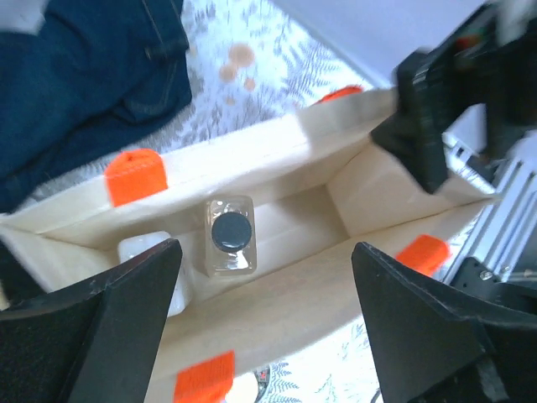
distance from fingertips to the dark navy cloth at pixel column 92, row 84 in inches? 14.9 inches.
